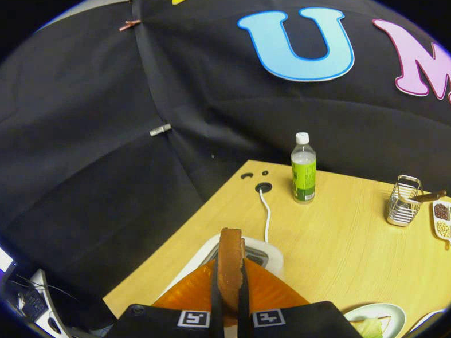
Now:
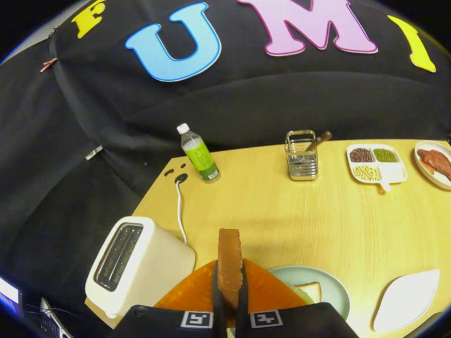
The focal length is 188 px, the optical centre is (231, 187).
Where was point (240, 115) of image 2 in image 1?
[348, 138]
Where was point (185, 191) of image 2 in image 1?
[272, 204]
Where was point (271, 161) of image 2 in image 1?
[367, 197]
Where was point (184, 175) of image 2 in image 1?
[267, 185]
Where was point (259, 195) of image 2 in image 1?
[357, 231]
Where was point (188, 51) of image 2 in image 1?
[317, 53]
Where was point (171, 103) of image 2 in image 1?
[276, 101]
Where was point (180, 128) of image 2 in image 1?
[299, 137]
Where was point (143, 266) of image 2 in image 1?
hidden
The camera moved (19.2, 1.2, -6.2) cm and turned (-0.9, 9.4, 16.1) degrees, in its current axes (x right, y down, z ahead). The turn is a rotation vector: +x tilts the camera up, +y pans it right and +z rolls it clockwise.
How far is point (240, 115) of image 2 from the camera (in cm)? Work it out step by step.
Match in image 1: (348, 138)
Lens distortion: too large to triangulate
Estimated depth ~ 61.6 cm
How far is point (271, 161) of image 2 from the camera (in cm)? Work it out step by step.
Match in image 1: (367, 197)
Lens distortion: too large to triangulate
Estimated depth ~ 58.4 cm
